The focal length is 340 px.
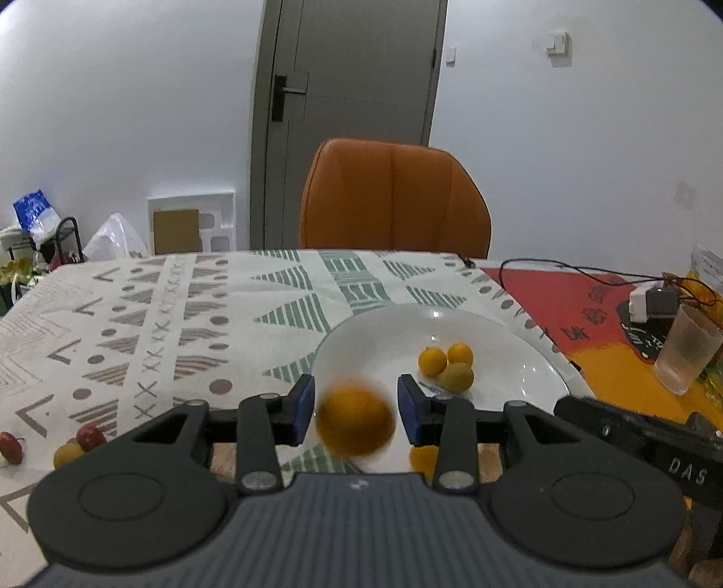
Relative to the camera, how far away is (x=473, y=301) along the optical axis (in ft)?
1.364

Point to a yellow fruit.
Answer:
(68, 455)

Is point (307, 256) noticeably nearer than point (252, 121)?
Yes

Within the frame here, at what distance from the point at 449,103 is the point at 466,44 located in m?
0.326

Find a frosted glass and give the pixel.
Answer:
[687, 353]

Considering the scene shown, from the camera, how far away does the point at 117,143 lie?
3.892 ft

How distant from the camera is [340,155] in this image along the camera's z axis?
67.5 centimetres

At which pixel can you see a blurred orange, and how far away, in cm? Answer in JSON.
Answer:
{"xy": [355, 423], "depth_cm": 12.4}

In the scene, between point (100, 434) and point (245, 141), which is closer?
point (100, 434)

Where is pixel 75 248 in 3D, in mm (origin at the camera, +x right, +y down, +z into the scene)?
(-1534, -289, 1319)

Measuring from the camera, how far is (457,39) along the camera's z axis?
1.197 m

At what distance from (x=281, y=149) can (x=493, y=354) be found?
58.59 inches

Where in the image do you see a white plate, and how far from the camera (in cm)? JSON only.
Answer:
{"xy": [384, 339], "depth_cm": 29.4}

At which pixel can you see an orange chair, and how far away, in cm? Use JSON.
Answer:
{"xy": [393, 199], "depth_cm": 76.8}

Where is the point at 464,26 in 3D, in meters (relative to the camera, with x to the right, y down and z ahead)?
(0.497, -1.296, 1.127)

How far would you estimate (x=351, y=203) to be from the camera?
0.695 m

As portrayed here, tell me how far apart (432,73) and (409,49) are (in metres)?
0.180

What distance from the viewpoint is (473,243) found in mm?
785

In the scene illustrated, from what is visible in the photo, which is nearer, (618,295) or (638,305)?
(638,305)

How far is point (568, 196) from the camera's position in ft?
2.730

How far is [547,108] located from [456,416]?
3.778 feet

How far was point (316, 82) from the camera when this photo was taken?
1328mm
